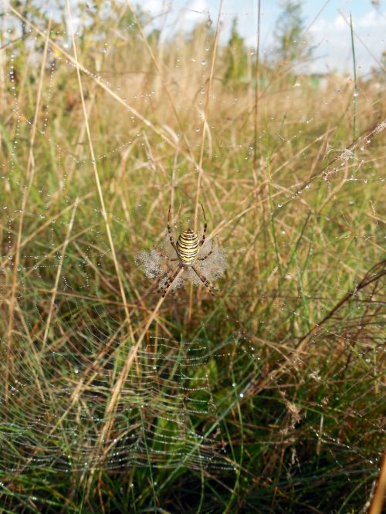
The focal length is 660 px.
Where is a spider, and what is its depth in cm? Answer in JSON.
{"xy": [185, 257], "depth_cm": 26.3}
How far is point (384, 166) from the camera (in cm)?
35.4
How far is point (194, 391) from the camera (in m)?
0.29
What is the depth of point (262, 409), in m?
0.29
